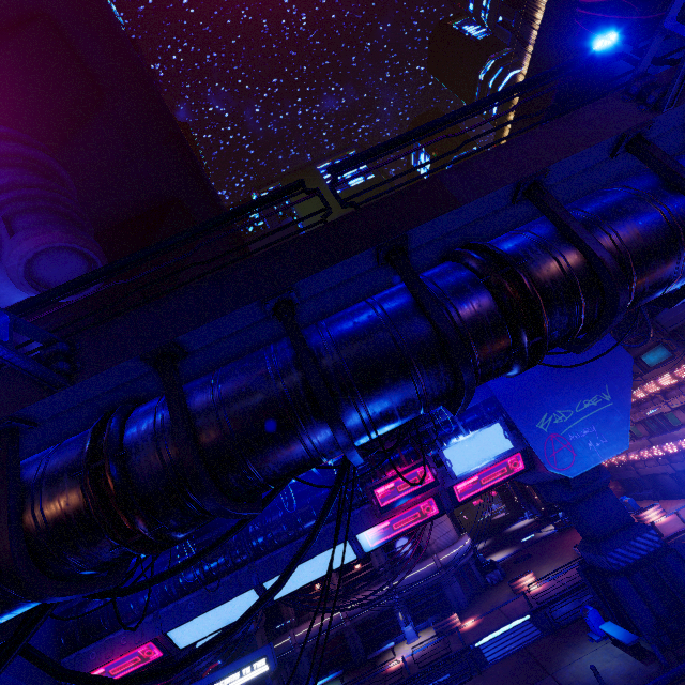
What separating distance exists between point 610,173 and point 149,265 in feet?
204

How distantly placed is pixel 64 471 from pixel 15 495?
0.49 m

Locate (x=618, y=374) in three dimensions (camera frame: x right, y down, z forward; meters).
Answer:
(14.35, 1.64, 17.83)

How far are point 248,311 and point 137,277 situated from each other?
1961mm

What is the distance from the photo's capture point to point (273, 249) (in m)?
4.32

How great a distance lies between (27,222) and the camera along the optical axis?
944 inches

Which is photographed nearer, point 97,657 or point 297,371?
point 297,371

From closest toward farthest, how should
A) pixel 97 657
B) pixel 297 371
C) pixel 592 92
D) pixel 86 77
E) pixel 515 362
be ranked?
1. pixel 297 371
2. pixel 515 362
3. pixel 592 92
4. pixel 97 657
5. pixel 86 77

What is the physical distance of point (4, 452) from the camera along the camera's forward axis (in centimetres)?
378

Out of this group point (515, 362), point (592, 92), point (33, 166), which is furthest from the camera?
point (33, 166)

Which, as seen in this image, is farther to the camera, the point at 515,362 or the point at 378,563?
the point at 378,563

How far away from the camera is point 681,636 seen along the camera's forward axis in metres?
14.2

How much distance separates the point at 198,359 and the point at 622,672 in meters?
22.3

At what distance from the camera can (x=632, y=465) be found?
3478 centimetres

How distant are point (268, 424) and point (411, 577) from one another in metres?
35.7

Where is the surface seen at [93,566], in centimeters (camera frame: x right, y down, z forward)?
(-281, 253, 387)

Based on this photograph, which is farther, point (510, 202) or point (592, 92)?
point (592, 92)

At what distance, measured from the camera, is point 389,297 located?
4258 millimetres

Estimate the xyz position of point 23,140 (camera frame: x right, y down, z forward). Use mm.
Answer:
(-27809, -17561, 29812)

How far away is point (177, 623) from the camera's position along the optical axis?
53.2 feet

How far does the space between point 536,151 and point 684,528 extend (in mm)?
34282

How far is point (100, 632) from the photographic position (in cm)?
1694

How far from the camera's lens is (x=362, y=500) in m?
17.8
